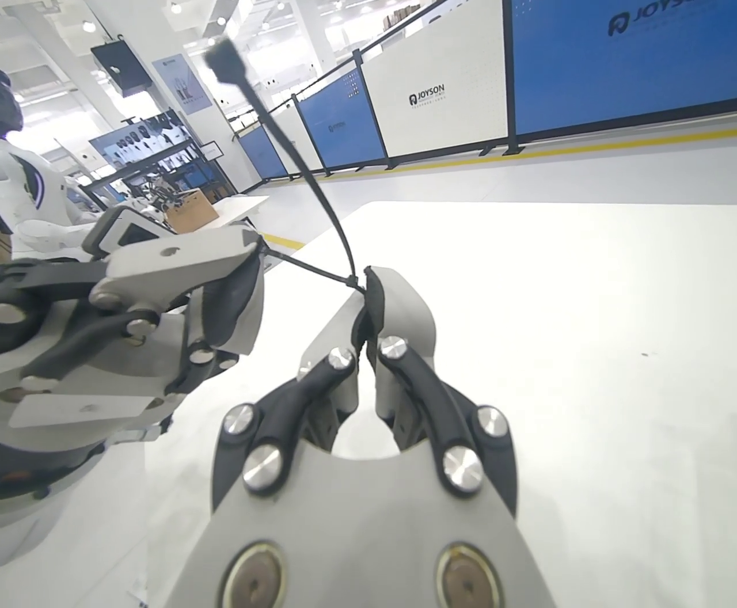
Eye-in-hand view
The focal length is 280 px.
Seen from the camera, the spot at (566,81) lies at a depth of 1.647 m.
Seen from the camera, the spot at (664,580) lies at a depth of 0.120 m.
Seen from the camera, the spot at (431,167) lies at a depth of 2.352 m.
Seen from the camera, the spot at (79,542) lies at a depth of 0.958 m.
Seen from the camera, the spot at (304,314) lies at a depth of 0.389 m.
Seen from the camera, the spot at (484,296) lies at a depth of 0.291 m.
